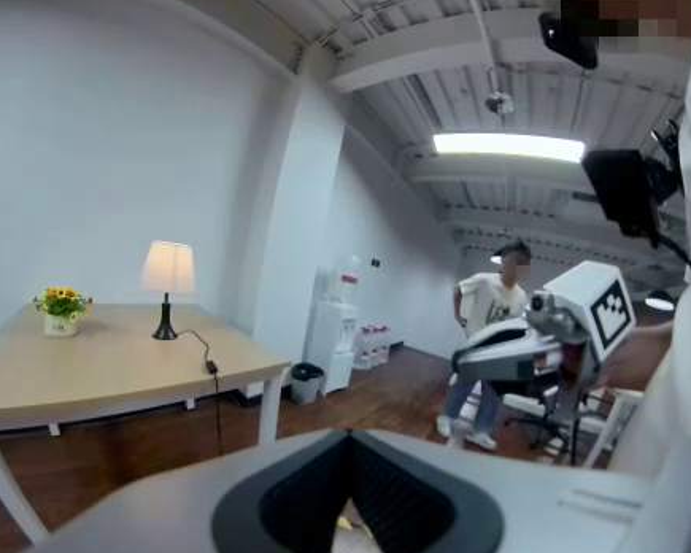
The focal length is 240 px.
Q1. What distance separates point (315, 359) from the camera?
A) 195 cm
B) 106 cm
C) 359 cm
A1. A) 195 cm

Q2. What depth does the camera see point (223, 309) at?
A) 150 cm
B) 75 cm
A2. A) 150 cm

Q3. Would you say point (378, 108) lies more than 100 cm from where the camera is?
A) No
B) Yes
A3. B) Yes

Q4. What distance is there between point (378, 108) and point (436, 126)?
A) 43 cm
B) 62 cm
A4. B) 62 cm

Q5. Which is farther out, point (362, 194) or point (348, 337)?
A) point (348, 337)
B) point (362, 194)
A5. B) point (362, 194)

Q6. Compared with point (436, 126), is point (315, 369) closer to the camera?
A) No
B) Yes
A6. B) Yes

